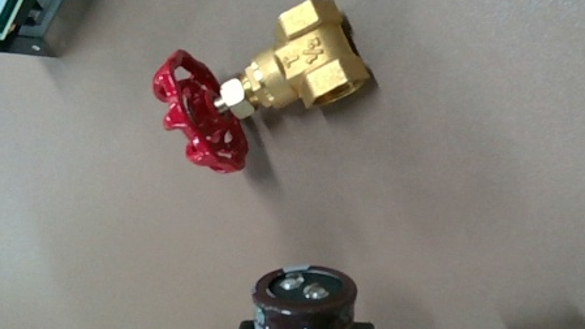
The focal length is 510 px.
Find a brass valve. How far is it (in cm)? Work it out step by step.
Position in the image: (314, 68)
Endpoints: (217, 97), (348, 38)
Size in pixels = √((348 − 217)² + (97 − 38)²) = 144 px
Actual size ≈ 5.6 cm
Depth = focal length × actual size ÷ size in pixels = 510 × 5.6 ÷ 144 = 19.8 cm
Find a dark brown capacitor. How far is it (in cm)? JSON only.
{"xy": [302, 302], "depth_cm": 13.4}
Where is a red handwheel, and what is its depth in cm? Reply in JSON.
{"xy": [186, 85], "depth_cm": 19.4}
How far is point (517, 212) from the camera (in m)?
0.18
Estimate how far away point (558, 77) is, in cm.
17.1
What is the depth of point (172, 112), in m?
0.18
